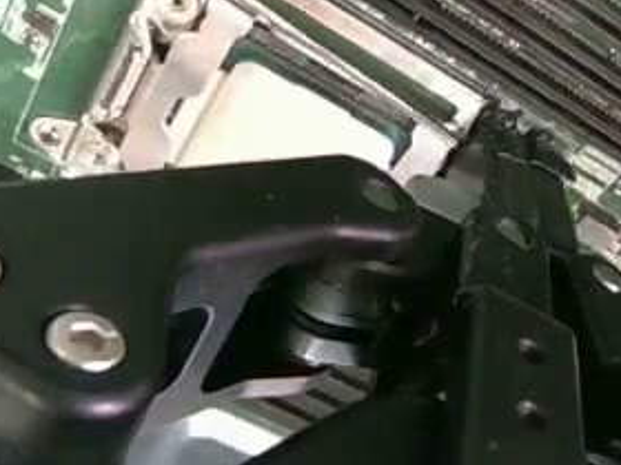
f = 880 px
What's the distance from my viewpoint to the spot at column 220, row 417? Reply in plain English.
The camera sees the spot at column 220, row 417 at a depth of 0.263 m.
distance the spot at column 615, row 339 and the spot at column 548, row 246
Reply in plain English.
The spot at column 615, row 339 and the spot at column 548, row 246 are 0.025 m apart.
Depth to the spot at column 526, row 357, please. Reply in plain English.
The spot at column 526, row 357 sits 0.091 m from the camera.
Is the spot at column 615, row 339 less than 0.05 m out from the lens?
no
Nearer to camera: the spot at column 548, row 246, or the spot at column 360, row 12? Reply in plain English.
In the comparison between the spot at column 548, row 246 and the spot at column 360, row 12, the closer to the camera is the spot at column 548, row 246.
